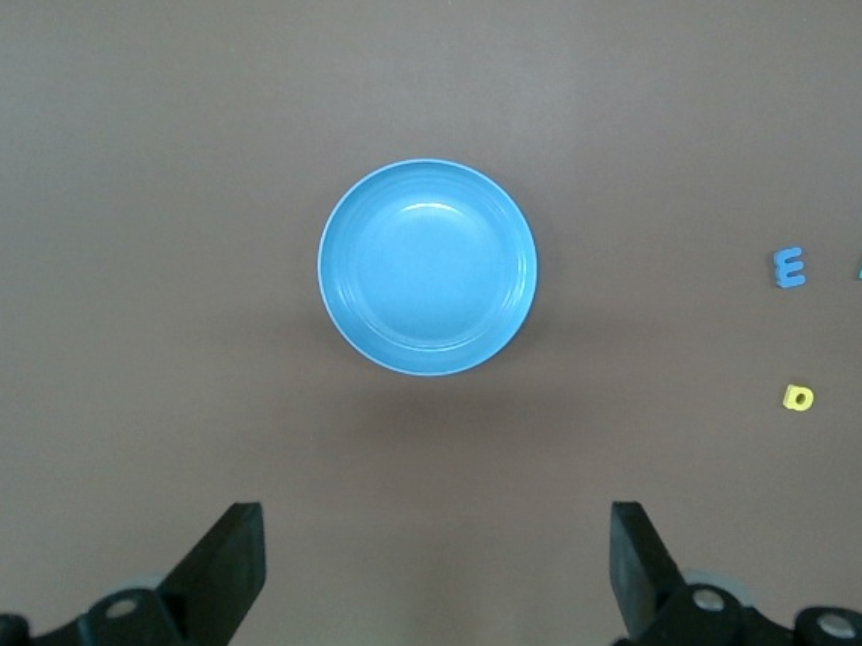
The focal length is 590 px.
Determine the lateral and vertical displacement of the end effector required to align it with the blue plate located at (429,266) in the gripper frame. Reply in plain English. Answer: Go 3.4 cm left and 5.2 cm up.
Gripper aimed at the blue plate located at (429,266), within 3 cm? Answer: no
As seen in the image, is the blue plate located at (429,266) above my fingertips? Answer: Yes.
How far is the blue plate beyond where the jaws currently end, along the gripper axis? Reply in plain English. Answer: About 39.1 cm, forward only.
